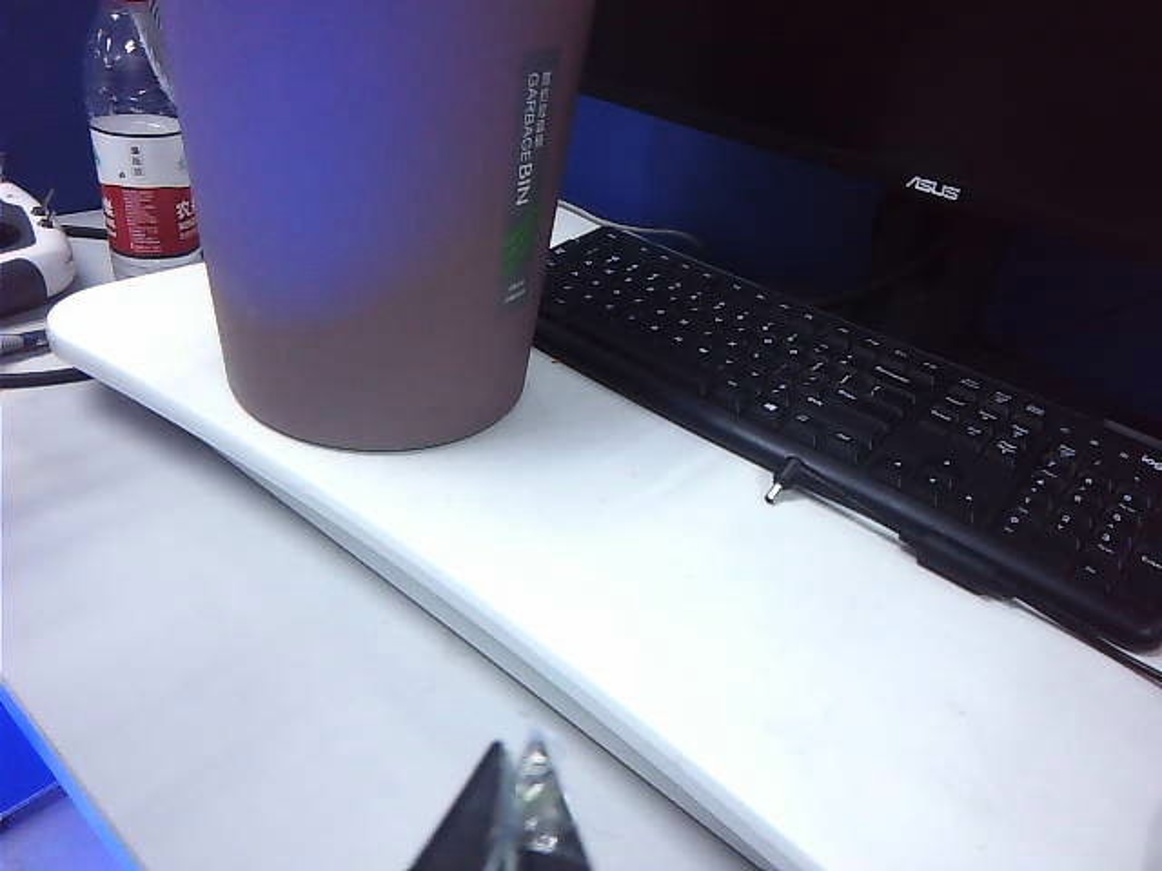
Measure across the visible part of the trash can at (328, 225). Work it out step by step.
Actual size ≈ 16.2 cm
Opposite edges: (200, 225), (552, 225)
Size in pixels = 552 − 200 = 352 px
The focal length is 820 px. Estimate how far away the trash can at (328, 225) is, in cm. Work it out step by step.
Depth = focal length × actual size ÷ size in pixels = 820 × 16.2 ÷ 352 = 37.7 cm
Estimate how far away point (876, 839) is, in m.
0.28
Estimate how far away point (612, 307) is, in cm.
55.2
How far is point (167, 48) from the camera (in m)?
0.34
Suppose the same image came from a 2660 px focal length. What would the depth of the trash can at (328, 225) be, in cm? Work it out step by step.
Depth = focal length × actual size ÷ size in pixels = 2660 × 16.2 ÷ 352 = 122.4 cm
